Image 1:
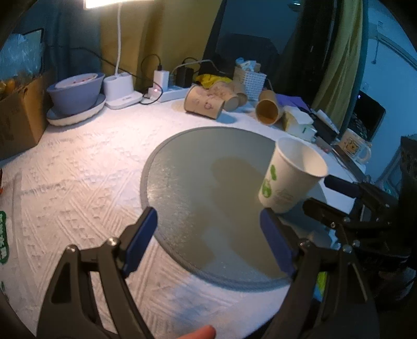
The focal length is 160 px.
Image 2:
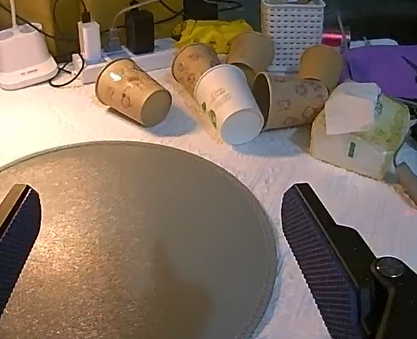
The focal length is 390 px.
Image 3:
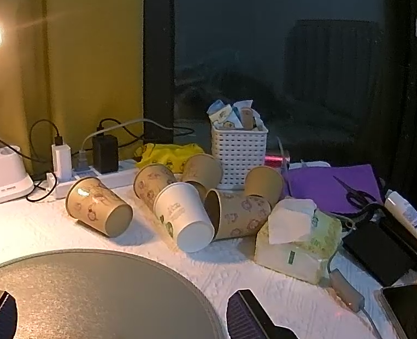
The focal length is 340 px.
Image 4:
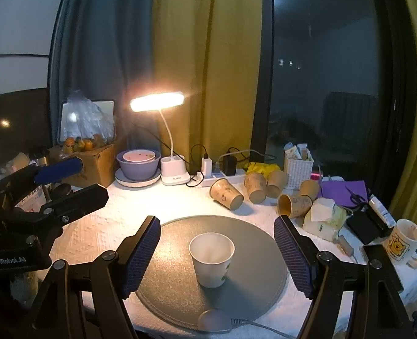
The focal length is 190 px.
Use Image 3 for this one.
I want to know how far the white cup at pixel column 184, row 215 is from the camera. Somewhere near 16.9 inches.
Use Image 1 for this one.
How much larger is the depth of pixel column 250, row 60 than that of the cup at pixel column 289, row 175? Around 13.8 inches deeper.
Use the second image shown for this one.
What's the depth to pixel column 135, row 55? That's 23.6 inches.
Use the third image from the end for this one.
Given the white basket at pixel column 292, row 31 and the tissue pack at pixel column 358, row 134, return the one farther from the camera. The white basket is further away.
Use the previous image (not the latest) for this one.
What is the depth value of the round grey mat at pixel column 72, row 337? About 10.7 inches from the camera.
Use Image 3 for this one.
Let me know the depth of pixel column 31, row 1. Somewhere near 19.2 inches.
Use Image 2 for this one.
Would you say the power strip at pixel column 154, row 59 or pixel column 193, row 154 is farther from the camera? The power strip at pixel column 154, row 59 is the farther one.
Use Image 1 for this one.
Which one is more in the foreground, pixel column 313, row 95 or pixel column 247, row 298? Pretty sure it's pixel column 247, row 298.
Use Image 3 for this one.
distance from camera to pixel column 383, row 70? Somewhere near 39.9 inches.
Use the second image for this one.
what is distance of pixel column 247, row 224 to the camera Approximately 13.8 inches.
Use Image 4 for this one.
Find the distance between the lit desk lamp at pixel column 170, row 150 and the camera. The depth is 27.1 inches.
